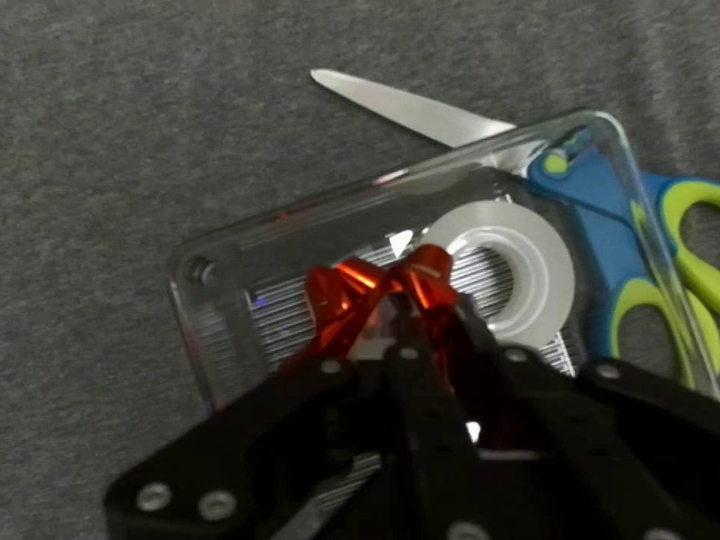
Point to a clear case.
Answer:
(276, 219)

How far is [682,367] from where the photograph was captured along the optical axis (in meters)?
0.203

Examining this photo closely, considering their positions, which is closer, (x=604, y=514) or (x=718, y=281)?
(x=604, y=514)

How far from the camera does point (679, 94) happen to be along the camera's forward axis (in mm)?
214

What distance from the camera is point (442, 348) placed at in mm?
160

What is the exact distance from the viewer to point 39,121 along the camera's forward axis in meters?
0.192

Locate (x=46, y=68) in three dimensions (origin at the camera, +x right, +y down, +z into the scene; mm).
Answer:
(-113, -72, 193)

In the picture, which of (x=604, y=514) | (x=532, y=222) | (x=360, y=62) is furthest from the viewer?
(x=360, y=62)

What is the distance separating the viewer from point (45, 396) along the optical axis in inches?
7.36

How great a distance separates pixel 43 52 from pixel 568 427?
20.7 cm

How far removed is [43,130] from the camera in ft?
0.631

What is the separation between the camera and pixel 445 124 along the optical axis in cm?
20.3

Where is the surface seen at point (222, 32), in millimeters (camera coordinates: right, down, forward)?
(-50, -87, 200)

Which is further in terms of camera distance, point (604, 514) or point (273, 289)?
point (273, 289)

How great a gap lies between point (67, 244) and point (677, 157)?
225 millimetres

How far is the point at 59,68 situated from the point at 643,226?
0.215m

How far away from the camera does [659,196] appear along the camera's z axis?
201 mm

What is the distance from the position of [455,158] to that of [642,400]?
0.111m
